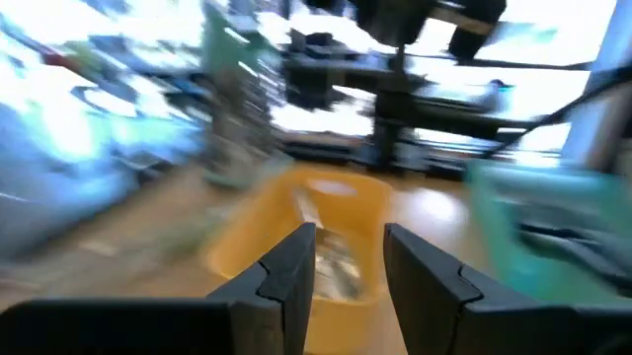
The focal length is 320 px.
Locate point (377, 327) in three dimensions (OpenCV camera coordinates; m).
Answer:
(0.054, 0.135, 0.292)

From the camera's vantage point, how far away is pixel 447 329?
0.207ft

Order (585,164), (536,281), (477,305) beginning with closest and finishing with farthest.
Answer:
(477,305) → (536,281) → (585,164)

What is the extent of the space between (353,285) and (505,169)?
0.377 metres

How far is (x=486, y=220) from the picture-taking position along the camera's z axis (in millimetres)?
444

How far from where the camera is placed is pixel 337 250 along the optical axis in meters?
0.328

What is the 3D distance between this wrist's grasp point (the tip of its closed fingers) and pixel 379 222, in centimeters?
27.3

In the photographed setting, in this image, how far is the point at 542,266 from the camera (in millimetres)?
348

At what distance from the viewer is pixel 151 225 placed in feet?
1.404

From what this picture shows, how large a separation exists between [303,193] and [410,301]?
12.40 inches

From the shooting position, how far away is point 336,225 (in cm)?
41.7

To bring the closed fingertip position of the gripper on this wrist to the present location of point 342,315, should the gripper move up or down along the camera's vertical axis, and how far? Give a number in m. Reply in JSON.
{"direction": "down", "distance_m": 0.075}

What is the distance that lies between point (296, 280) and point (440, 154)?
613mm

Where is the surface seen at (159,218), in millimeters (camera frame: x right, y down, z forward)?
(-223, 53, 444)

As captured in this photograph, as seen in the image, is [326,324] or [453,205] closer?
[326,324]

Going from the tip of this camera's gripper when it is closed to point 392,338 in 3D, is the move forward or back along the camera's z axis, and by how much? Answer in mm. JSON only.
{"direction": "forward", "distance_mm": 173}

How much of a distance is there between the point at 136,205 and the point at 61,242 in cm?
10.6

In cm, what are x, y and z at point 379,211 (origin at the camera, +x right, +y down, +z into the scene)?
(7.2, 3.7, 38.2)

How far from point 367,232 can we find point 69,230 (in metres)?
0.377

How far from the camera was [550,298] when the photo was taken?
0.327 m

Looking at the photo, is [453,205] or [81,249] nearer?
[81,249]

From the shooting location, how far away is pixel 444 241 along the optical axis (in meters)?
0.417

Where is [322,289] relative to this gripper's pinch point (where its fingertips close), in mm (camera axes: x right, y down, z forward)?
(-7, 80, 180)

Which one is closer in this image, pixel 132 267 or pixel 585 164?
pixel 132 267

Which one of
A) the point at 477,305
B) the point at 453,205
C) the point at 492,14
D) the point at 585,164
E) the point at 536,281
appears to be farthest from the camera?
the point at 585,164

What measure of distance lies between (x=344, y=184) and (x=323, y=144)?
30.9 centimetres

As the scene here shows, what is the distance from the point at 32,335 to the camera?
36mm
